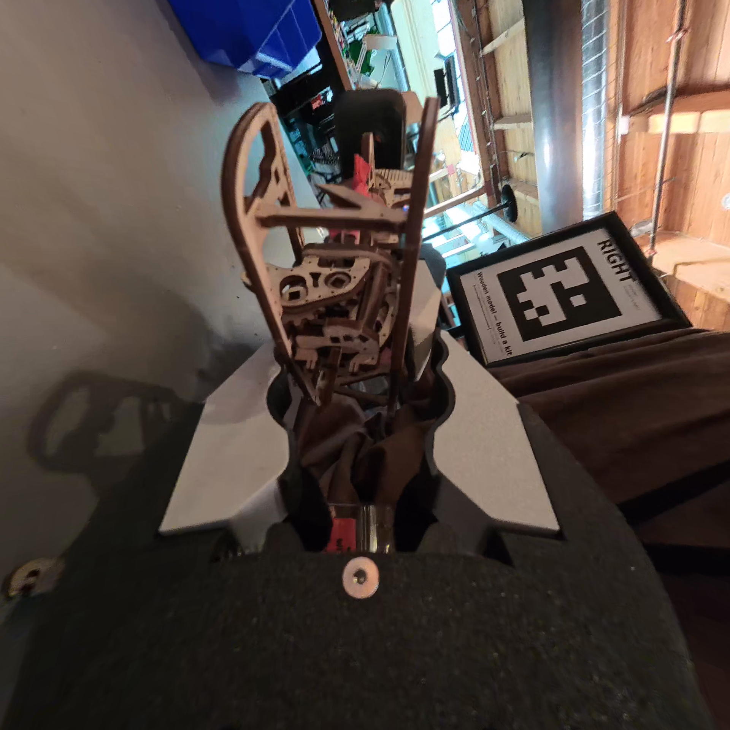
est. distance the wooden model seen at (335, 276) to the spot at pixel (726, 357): 0.380 metres
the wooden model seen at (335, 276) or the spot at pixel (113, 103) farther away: the spot at pixel (113, 103)
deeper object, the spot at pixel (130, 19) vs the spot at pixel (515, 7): the spot at pixel (515, 7)
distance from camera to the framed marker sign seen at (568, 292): 0.538 metres
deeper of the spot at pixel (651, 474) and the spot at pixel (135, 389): the spot at pixel (651, 474)
